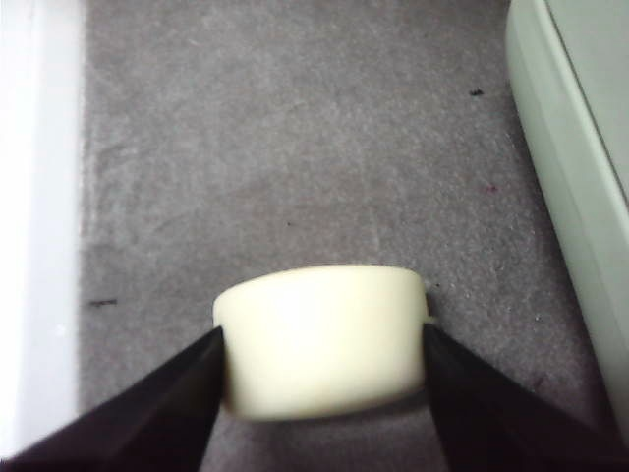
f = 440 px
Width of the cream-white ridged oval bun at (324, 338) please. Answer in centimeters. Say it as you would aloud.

Three centimetres.

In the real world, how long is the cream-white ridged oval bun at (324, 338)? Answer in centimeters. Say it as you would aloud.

Five centimetres.

